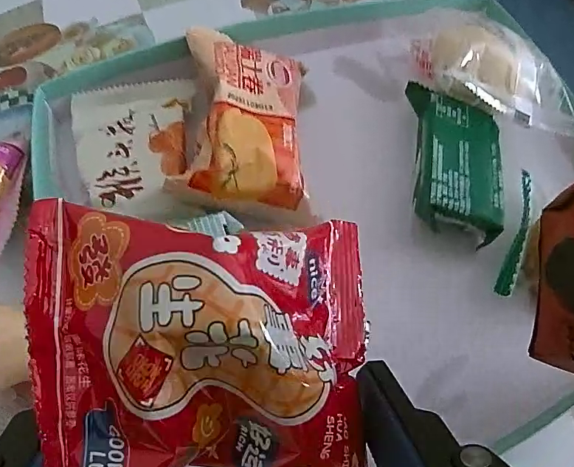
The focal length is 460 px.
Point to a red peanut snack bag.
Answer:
(194, 347)

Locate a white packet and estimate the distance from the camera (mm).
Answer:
(120, 163), 195 mm

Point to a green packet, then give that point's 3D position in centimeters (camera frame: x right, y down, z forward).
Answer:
[457, 163], at (8.1, -3.3, 20.2)

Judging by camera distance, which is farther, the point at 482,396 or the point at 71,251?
the point at 482,396

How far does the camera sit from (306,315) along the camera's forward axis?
10.0cm

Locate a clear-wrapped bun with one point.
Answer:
(476, 67)

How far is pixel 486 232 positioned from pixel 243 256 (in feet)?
0.485

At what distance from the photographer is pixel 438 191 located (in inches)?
7.62

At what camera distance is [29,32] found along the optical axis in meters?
0.256

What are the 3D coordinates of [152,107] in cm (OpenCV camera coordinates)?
(-6.5, -6.3, 21.1)

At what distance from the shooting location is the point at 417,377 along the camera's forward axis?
0.618 ft

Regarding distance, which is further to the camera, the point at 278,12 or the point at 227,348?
the point at 278,12

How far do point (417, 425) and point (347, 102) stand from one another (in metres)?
0.194

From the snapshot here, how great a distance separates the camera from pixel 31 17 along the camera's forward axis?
0.263 meters

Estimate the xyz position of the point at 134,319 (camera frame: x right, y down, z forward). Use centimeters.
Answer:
(-2.8, 1.6, 7.9)

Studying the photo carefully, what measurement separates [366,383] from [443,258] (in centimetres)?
12.6

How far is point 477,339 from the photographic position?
197 millimetres

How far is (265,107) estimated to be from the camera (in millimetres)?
195

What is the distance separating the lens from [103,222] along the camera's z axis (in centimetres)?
8.0

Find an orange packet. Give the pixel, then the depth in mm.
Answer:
(246,127), 185 mm

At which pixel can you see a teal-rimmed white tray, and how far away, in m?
[44,155], 0.193 m

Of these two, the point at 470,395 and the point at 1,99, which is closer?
the point at 470,395

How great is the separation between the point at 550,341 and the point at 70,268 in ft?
0.481
